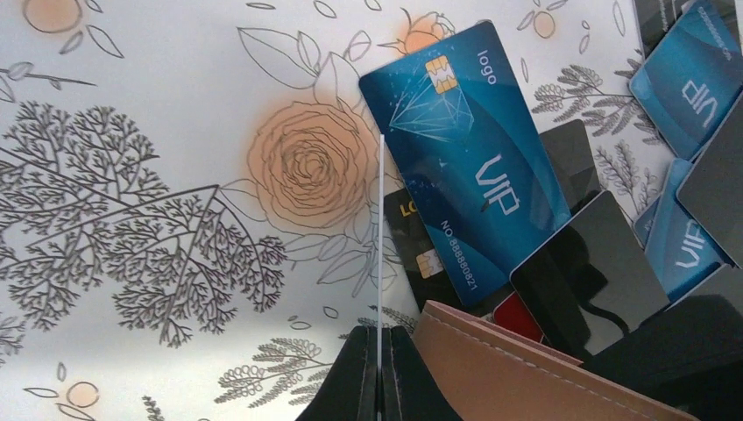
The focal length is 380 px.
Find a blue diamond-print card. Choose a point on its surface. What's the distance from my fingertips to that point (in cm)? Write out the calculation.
Where the fingertips would meet: at (380, 346), depth ≈ 9.5 cm
Blue diamond-print card: at (444, 98), depth ≈ 12.6 cm
Ahead = object depth − fingertip depth = 12.6 − 9.5 = 3.1 cm
Right of the fingertips ≈ 2.2 cm
Down from the fingertips ≈ -7.1 cm
Distance = √(ahead² + right² + down²) = √(3.1² + 2.2² + (-7.1)²) = 8.1 cm
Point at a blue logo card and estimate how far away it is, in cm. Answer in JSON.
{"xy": [643, 223], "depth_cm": 15.3}
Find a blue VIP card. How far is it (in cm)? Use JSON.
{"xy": [687, 81], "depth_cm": 15.5}
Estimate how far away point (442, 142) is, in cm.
12.6
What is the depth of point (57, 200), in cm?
10.0
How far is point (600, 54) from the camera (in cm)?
14.4
